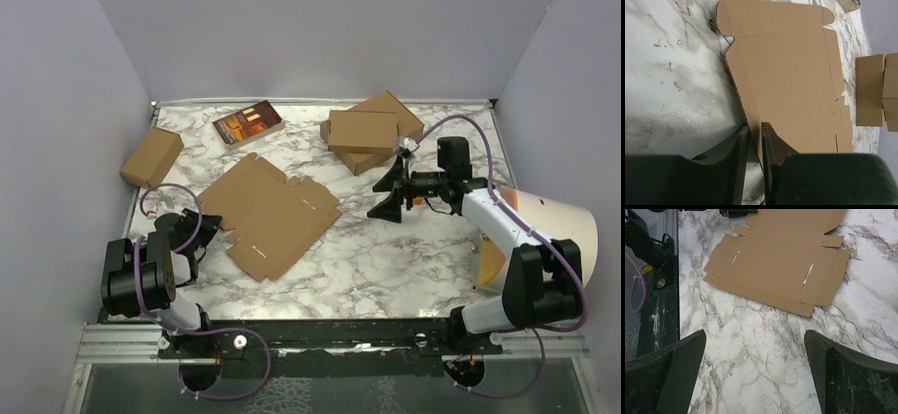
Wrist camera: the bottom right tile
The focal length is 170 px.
Query: What's the range from the camera to the sheet at (774, 265)?
Result: approximately 376 mm
Query: How far into the scene is the surface at (708, 296), counting from the camera?
Result: approximately 411 mm
Query: Does the surface at (761, 233) or the surface at (705, 378) sit farther from the camera?
Result: the surface at (761, 233)
Query: Please tell me the depth of the surface at (702, 335) as seen from the camera.
Result: approximately 140 mm
Query: Depth check: is the surface at (644, 252) in front of the surface at (781, 357) from the camera's point of view? Answer yes or no.
Result: no
Query: Checking: how far is the surface at (826, 245) from my camera right now?
Result: approximately 349 mm
